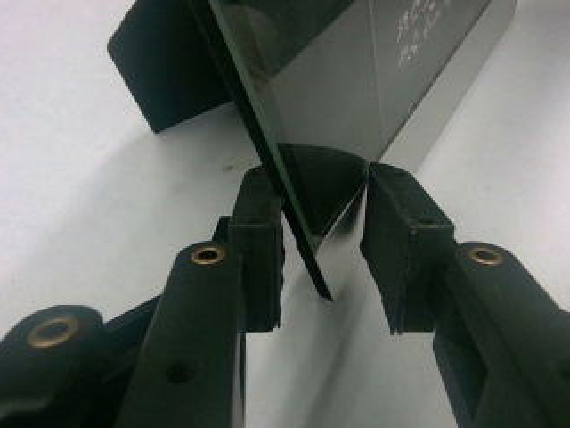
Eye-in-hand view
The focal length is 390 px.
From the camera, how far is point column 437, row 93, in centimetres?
Close to 12.4 centimetres.
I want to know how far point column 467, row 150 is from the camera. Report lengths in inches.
Roughly 5.6 inches.
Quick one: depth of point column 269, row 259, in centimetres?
Roughly 7.5 centimetres.
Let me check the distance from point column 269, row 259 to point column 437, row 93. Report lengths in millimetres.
Straight line: 87 millimetres.
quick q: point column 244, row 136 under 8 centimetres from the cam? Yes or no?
no
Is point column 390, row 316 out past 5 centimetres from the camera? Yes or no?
yes
